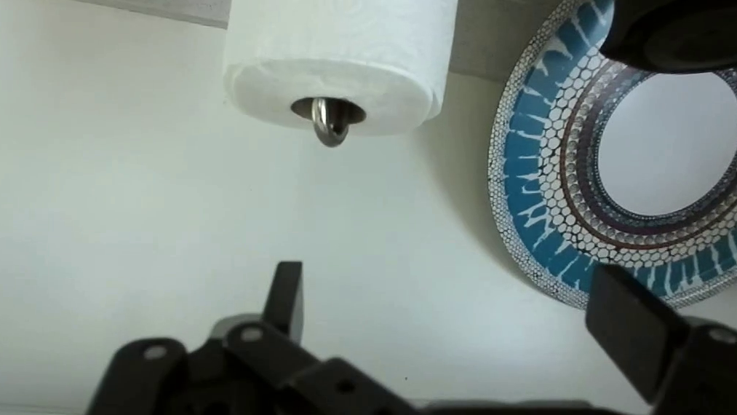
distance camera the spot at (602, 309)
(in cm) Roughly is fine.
It's roughly 15 cm from the lens.

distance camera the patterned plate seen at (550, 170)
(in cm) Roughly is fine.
60 cm, roughly.

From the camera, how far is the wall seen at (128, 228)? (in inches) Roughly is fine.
The wall seen at (128, 228) sits about 23 in away.

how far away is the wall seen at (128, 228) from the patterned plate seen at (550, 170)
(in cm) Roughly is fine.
47 cm or so.

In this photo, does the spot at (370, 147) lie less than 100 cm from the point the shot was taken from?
Yep

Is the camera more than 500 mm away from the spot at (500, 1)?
Yep

